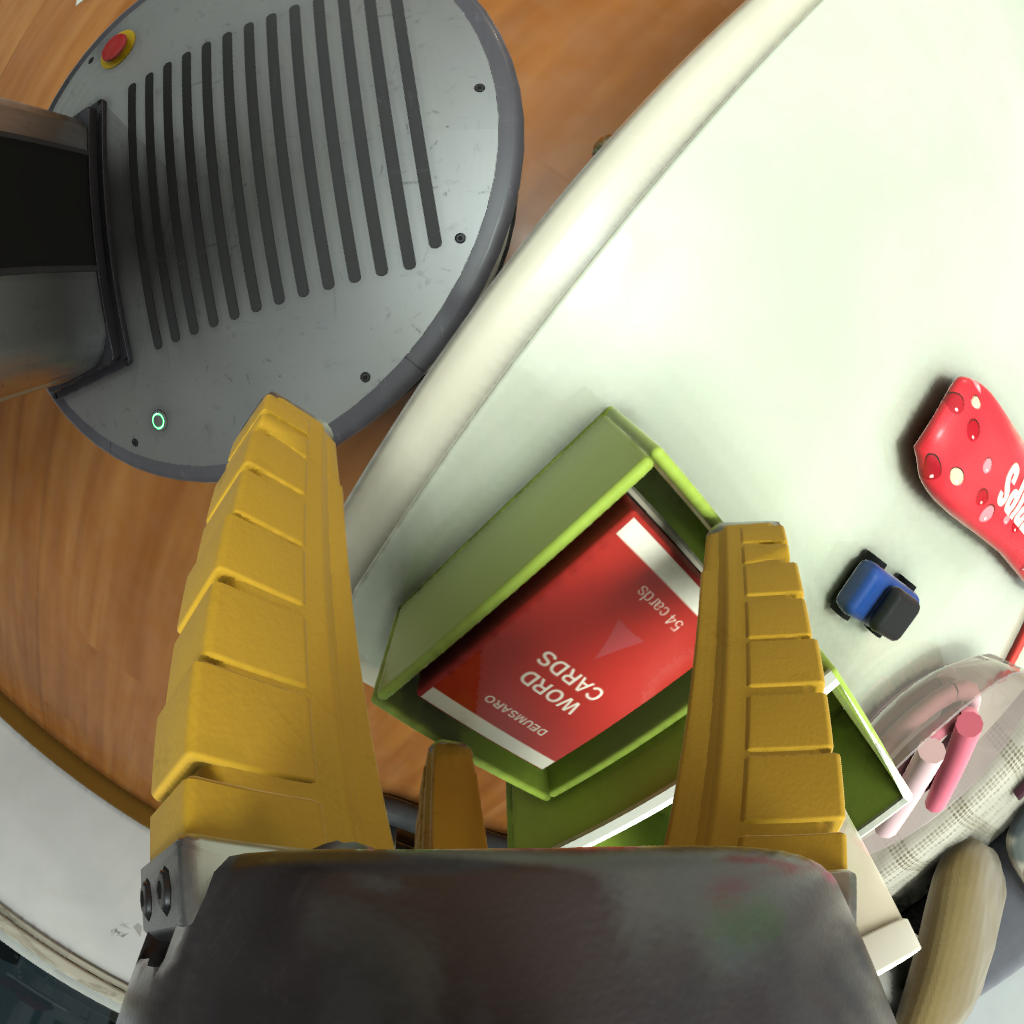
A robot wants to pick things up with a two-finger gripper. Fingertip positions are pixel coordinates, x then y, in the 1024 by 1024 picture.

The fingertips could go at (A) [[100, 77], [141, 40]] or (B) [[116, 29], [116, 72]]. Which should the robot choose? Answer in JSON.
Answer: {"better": "B", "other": "slips"}

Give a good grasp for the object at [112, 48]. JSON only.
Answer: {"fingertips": [[102, 70], [135, 26]]}

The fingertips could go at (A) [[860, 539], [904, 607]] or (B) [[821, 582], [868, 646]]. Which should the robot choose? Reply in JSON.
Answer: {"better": "A", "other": "blocked"}

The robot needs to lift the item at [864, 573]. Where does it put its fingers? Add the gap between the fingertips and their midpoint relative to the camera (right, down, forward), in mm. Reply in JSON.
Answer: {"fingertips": [[849, 630], [913, 569]], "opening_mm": 52, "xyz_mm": [205, 49, 212]}

